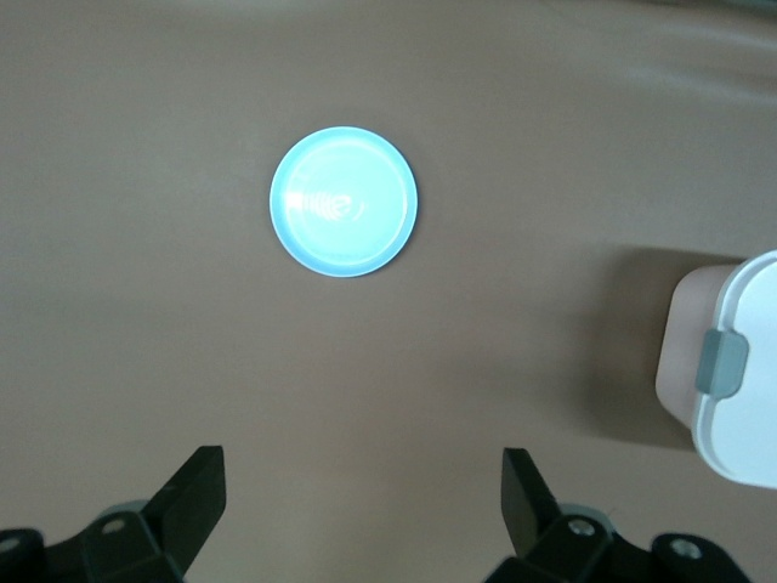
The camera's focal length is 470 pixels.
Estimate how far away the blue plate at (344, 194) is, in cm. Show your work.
Physical span ≈ 18.4 cm
Opposite edges: (343, 128), (343, 276)
Span in the image = 276 - 128 = 148 px
Depth = focal length × physical span / span in the image = 470 × 18.4 / 148 = 58.4 cm
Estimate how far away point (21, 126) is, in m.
0.613
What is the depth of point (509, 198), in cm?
59.6
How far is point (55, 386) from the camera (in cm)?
65.0
